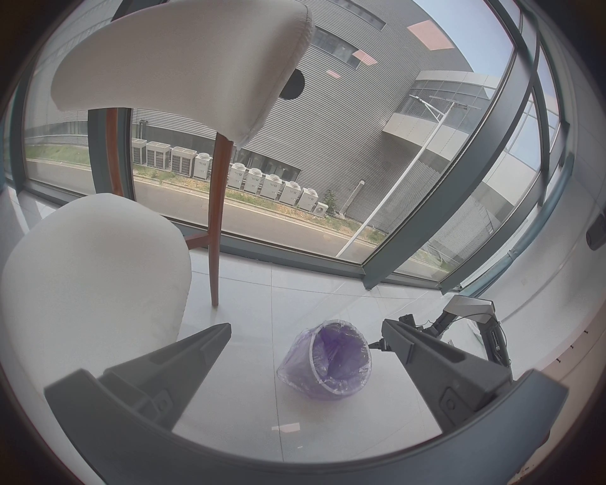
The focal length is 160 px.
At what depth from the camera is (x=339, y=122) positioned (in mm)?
510

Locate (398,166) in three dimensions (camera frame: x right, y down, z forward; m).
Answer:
(0.438, -0.355, 0.642)

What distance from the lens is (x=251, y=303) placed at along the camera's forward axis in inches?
24.42

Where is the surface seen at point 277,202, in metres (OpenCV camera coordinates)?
(-0.114, -0.189, 0.739)

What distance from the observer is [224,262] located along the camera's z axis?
0.69 meters

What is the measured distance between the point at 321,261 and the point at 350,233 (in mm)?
232

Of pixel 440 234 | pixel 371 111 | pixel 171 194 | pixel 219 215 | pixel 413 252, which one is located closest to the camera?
pixel 219 215

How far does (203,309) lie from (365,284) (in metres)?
0.92

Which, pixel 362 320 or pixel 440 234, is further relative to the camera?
pixel 440 234

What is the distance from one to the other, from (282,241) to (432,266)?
1.45 m

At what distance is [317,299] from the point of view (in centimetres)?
78.2

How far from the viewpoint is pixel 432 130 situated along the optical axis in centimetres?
50.6

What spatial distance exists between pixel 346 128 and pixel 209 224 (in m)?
0.58

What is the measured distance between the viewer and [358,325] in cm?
78.1

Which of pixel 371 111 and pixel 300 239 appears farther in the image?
pixel 300 239

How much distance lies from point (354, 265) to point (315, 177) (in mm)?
619

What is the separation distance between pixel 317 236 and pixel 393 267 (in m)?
0.47

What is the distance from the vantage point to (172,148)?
1.550 feet

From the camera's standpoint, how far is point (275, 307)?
0.66 meters

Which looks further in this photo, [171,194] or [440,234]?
[440,234]

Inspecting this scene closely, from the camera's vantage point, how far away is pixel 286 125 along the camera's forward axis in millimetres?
507

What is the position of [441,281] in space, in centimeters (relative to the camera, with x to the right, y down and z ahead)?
(162.6, 43.5, 154.5)

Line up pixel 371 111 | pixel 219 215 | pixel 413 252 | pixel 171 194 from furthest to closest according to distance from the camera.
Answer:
1. pixel 413 252
2. pixel 171 194
3. pixel 371 111
4. pixel 219 215
